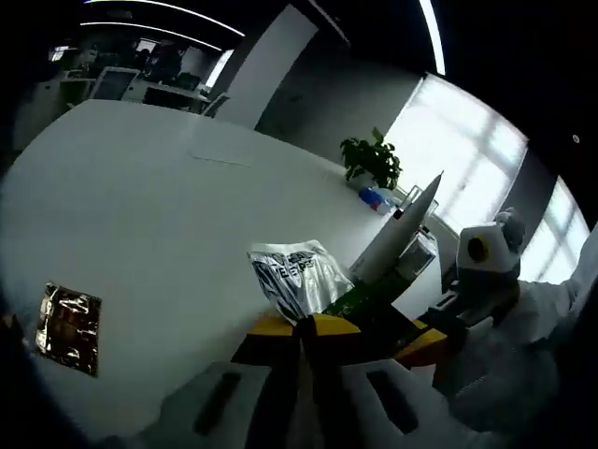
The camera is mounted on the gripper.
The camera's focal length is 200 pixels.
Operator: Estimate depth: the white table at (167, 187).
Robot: 23.6 cm
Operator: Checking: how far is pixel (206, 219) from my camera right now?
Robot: 23.4 cm
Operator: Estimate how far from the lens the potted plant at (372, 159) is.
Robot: 94.1 cm
